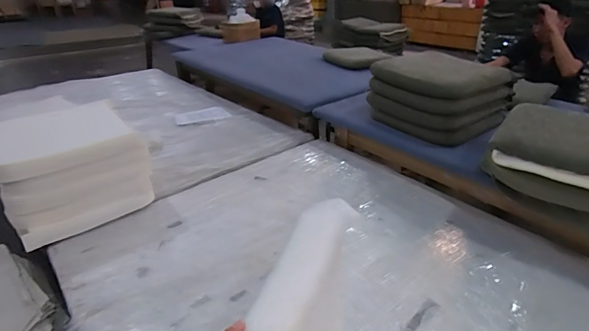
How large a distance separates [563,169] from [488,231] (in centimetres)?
32.3

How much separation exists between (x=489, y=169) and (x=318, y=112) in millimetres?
955

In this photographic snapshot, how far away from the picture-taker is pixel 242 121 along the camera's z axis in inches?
83.16

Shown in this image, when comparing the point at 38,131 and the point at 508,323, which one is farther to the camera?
the point at 38,131

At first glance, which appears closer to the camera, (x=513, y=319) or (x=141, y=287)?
(x=513, y=319)

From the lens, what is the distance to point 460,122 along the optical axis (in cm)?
138.7

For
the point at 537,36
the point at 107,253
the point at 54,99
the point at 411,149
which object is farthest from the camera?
the point at 54,99

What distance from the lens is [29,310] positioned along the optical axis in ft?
3.354

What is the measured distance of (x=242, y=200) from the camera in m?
1.364

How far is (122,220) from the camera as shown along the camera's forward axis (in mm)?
1276

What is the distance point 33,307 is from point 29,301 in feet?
0.079

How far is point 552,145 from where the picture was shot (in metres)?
0.998

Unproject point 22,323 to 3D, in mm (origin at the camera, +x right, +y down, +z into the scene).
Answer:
(-731, 426, 1005)

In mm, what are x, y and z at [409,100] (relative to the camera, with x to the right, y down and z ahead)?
(463, -259, 1496)

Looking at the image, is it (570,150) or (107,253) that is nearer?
(570,150)

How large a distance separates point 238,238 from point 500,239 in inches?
32.48

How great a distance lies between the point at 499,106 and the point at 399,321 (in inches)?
40.99

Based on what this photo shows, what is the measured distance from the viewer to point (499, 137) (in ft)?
3.543

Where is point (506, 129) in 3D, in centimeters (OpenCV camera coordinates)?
(62.1, -10.7, 109.2)

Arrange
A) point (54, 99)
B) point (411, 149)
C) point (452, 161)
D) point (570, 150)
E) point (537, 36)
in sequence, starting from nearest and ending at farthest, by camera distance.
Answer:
point (570, 150)
point (452, 161)
point (411, 149)
point (537, 36)
point (54, 99)

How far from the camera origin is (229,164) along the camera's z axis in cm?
162.0

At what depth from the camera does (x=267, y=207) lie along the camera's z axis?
131.4 centimetres

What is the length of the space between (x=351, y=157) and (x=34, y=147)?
4.289 feet
